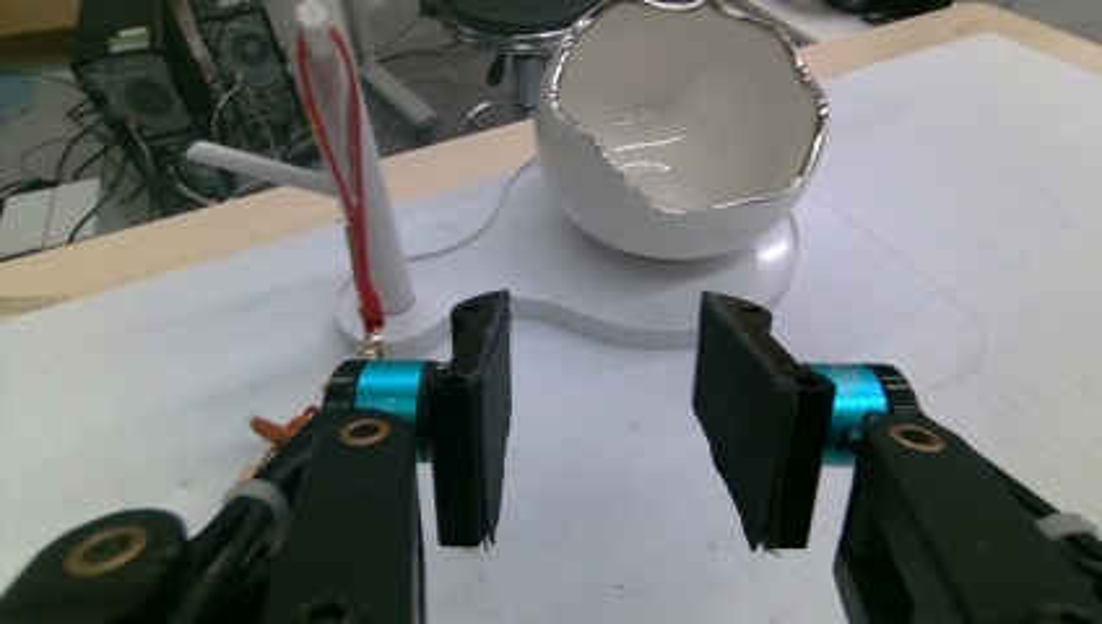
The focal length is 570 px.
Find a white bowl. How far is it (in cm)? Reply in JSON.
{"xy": [682, 107], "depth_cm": 31.8}
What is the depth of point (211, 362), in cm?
26.6
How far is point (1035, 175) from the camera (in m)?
0.367
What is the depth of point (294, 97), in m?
1.440
